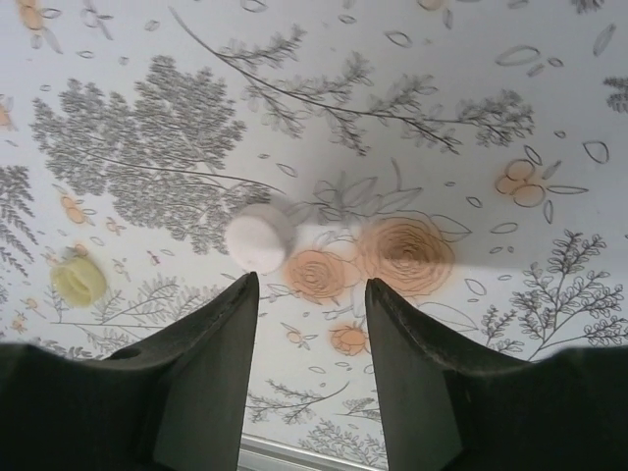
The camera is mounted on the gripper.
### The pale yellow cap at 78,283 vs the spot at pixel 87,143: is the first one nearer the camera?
nope

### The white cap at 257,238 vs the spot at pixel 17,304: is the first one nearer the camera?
yep

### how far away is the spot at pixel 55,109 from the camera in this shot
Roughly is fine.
It's roughly 18 cm from the lens.

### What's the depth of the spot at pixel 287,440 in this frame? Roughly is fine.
I'd say 25 cm.

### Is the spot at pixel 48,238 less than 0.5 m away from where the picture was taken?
yep

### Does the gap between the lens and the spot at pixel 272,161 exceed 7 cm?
yep

